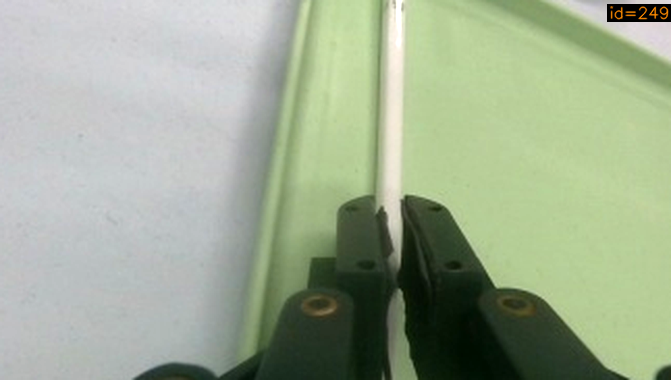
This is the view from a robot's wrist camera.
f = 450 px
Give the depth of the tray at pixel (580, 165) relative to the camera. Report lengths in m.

Close to 0.173 m.

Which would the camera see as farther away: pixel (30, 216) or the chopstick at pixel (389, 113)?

Probably the chopstick at pixel (389, 113).

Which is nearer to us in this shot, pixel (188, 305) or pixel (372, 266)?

Pixel (372, 266) is closer.

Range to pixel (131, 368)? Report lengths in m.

Looks like 0.089 m.

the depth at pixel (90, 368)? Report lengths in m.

0.086 m from the camera.

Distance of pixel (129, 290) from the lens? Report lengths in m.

Roughly 0.095 m.

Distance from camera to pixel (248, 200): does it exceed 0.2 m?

no

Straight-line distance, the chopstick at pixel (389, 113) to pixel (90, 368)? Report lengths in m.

Approximately 0.102 m.

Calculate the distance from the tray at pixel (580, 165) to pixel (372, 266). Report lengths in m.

They're about 0.132 m apart.

